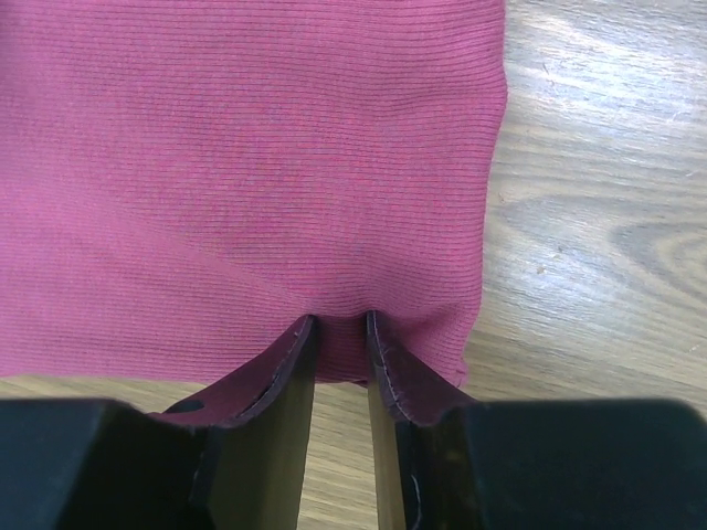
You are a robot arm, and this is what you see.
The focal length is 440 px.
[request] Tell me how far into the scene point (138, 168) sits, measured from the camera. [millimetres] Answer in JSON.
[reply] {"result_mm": 135}
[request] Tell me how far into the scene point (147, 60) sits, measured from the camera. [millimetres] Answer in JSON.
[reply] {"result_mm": 124}
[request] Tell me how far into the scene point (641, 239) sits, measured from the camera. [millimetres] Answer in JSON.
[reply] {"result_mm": 135}
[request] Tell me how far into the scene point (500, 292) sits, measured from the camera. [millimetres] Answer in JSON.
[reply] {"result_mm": 148}
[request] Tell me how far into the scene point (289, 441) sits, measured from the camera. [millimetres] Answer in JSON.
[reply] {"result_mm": 101}
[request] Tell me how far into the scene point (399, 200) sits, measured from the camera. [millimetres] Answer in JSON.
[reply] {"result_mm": 125}
